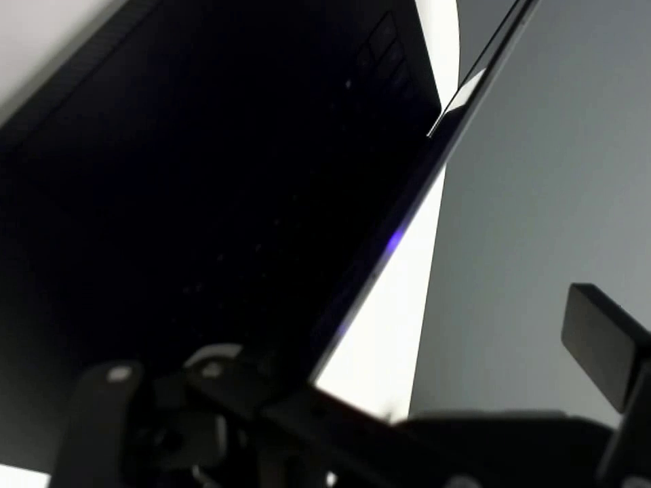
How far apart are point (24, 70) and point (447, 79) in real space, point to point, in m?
0.341 m
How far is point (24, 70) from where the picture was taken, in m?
0.189 m
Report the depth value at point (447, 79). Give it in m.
0.437 m
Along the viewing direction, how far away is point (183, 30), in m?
0.219 m
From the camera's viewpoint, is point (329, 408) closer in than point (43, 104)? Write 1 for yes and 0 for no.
1
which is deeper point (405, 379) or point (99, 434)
point (405, 379)
